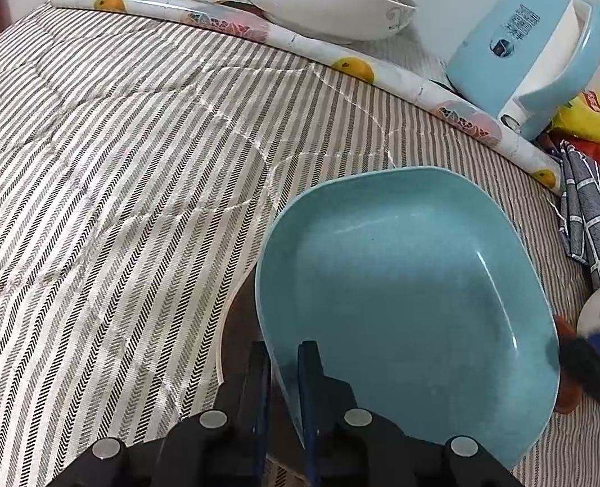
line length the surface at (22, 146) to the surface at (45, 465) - 185 mm
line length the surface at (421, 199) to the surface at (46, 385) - 201 mm
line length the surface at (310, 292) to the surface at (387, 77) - 229 mm
